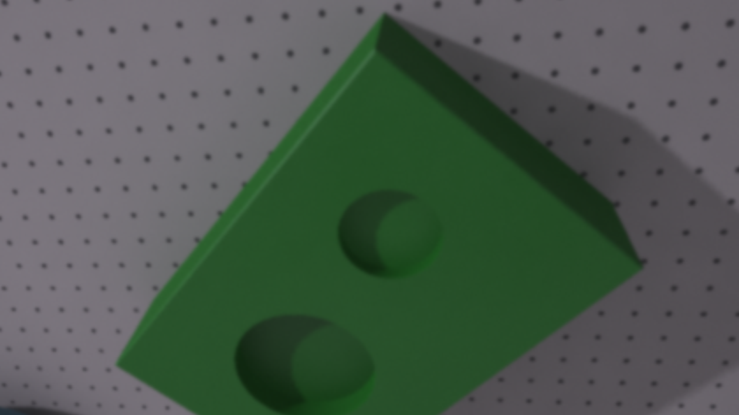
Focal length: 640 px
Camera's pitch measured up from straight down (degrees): 30
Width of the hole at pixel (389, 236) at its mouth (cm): 3
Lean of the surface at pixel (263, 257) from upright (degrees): 90
